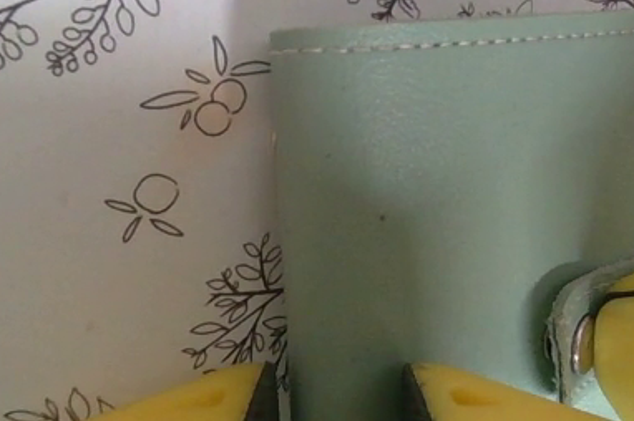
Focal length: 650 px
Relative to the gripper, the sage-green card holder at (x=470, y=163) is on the right.
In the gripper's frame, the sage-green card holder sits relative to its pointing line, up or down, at 0.031m up.
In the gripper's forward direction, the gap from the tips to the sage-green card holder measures 0.012m.
